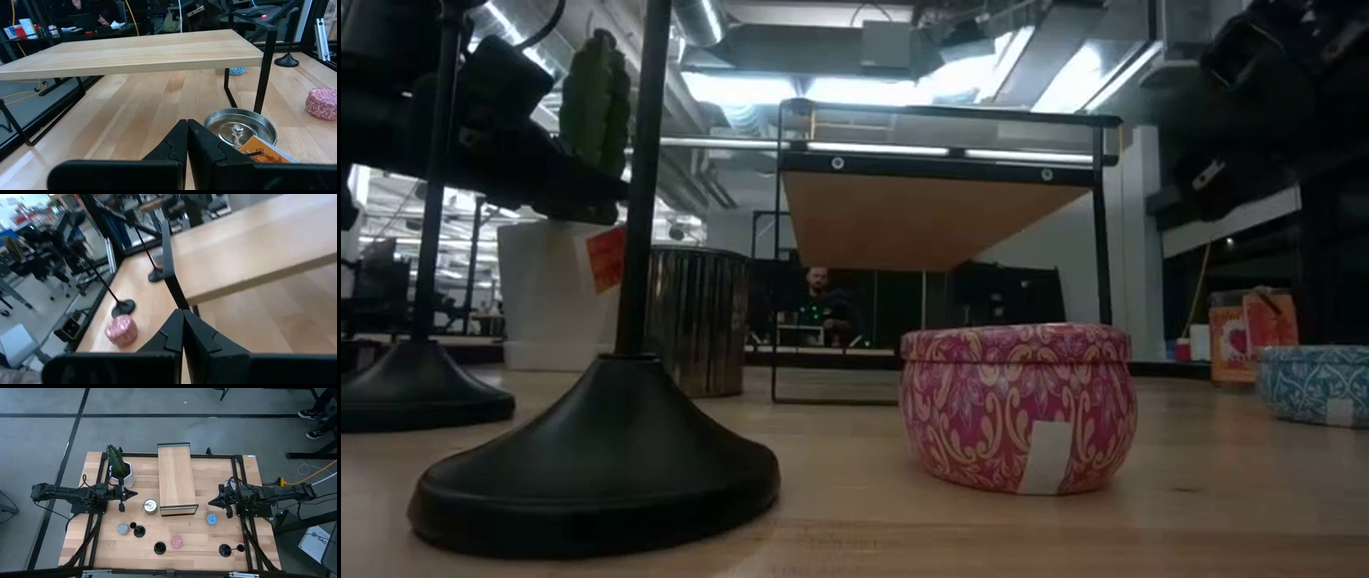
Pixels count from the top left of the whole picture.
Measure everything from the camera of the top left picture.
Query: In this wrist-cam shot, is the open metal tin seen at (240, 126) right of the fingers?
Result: yep
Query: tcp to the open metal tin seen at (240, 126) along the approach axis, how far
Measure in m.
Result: 0.081 m
